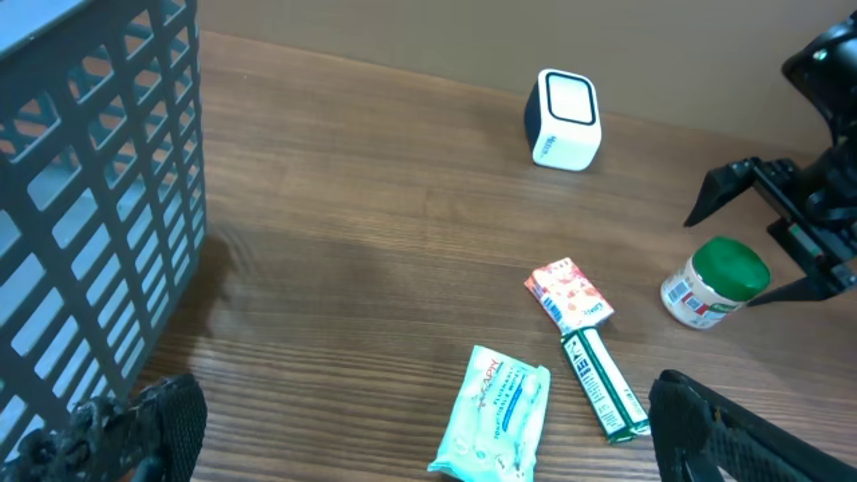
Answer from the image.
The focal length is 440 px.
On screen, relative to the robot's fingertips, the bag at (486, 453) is lower.
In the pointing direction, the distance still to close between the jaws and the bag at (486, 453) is 13.9 cm.
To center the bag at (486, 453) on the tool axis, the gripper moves 4.0 cm to the right and 19.8 cm down.
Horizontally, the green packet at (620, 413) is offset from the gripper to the right.
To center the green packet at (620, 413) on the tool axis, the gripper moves 15.7 cm to the right and 21.1 cm down.
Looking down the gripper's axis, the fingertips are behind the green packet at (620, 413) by 18.7 cm.
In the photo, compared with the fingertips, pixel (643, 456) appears lower.
